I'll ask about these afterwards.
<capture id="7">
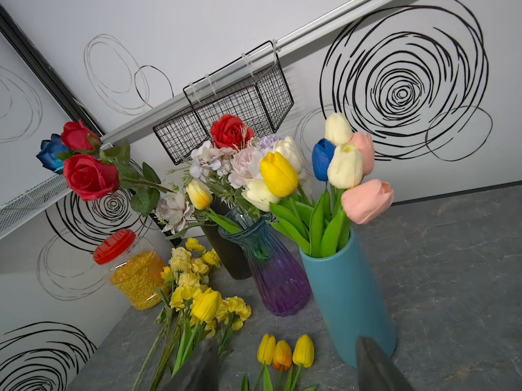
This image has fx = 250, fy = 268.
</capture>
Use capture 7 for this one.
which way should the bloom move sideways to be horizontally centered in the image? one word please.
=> left
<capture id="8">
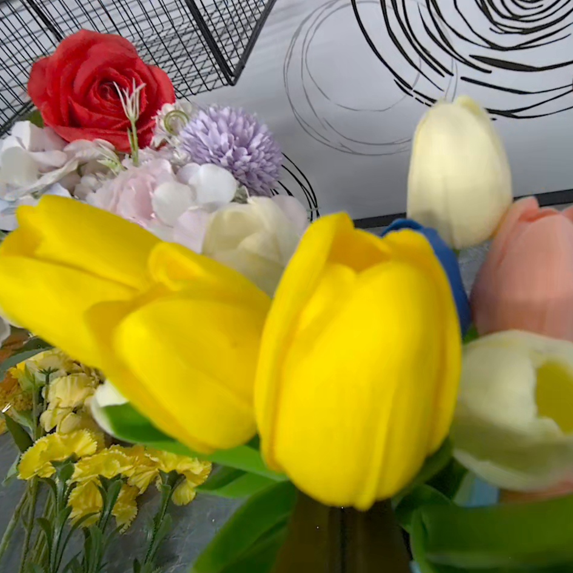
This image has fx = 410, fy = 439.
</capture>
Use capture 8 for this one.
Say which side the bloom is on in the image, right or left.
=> right
